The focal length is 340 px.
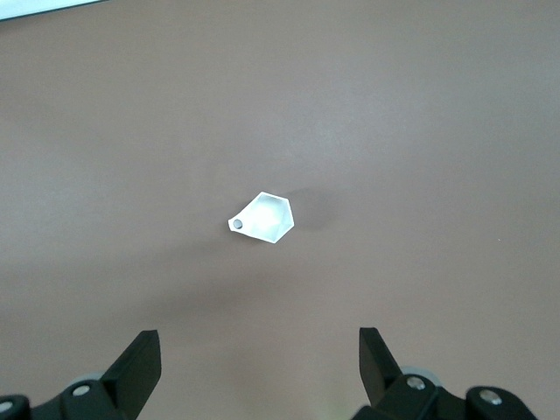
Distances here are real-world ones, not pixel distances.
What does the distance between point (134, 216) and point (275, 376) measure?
1.409ft

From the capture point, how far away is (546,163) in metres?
0.637

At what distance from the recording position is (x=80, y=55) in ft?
2.050

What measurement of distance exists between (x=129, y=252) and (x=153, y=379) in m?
0.569

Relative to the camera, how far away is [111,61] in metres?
0.626

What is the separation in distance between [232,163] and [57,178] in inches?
13.47

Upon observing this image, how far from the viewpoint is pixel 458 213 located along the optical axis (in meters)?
0.650

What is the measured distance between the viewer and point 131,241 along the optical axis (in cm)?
66.3

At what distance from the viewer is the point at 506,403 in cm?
9.3

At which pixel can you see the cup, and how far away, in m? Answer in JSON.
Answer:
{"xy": [262, 217], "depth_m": 0.635}

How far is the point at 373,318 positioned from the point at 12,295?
0.727 m

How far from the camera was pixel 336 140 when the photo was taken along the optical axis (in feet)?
2.092

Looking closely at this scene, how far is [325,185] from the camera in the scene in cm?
64.8

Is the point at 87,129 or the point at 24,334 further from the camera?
the point at 24,334

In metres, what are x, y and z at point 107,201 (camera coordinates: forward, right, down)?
(0.655, -0.340, -0.019)

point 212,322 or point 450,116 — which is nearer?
point 450,116

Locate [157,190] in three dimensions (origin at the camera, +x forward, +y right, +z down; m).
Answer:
(0.652, -0.241, -0.041)
